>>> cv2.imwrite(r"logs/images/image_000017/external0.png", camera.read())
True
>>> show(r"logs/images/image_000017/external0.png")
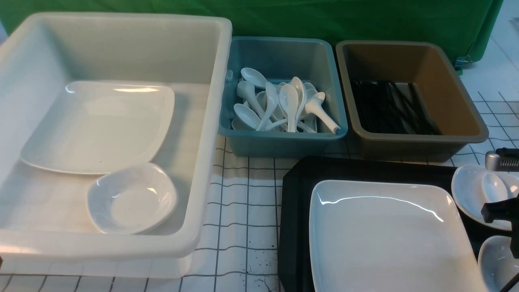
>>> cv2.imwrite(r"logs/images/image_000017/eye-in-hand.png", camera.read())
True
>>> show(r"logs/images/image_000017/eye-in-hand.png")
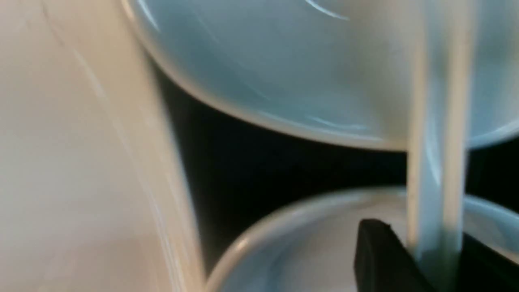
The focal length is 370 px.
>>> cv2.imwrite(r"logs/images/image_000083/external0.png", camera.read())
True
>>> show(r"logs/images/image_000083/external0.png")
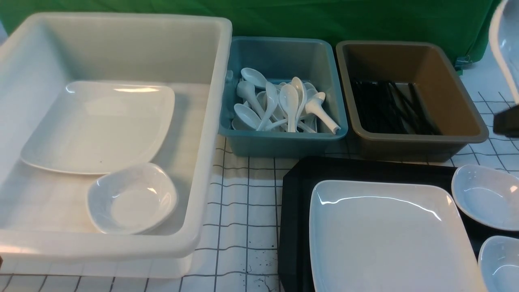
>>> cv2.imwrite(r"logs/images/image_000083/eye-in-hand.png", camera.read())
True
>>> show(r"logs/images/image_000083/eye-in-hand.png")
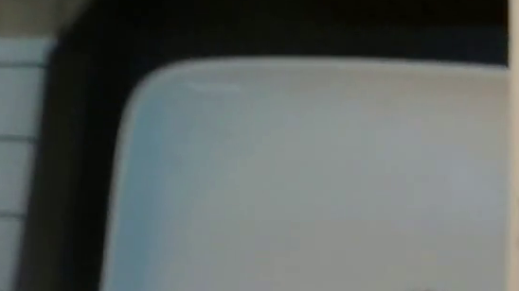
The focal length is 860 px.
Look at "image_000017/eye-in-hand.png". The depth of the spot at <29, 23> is 10.7 cm.
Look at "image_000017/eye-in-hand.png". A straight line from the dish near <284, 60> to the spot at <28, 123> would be 8.7 cm long.
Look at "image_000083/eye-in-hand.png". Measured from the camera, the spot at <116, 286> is 42.1 cm away.
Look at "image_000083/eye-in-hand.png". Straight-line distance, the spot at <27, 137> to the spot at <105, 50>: 6.6 cm.
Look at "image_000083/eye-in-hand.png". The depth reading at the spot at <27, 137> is 46.0 cm.
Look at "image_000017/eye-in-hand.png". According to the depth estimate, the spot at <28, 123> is 12.1 cm from the camera.
